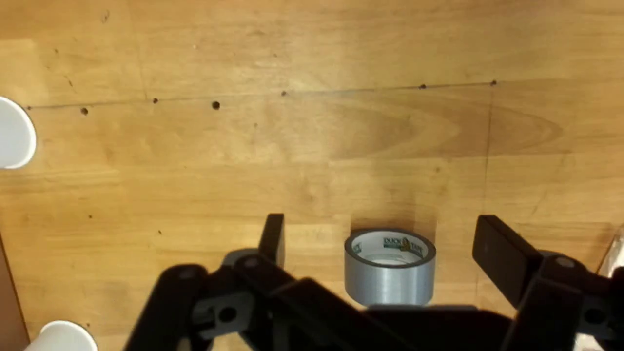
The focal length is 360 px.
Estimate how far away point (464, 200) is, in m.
0.394
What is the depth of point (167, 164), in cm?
42.3
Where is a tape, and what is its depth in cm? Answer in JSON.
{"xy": [388, 254], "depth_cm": 39.3}
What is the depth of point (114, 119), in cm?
41.4
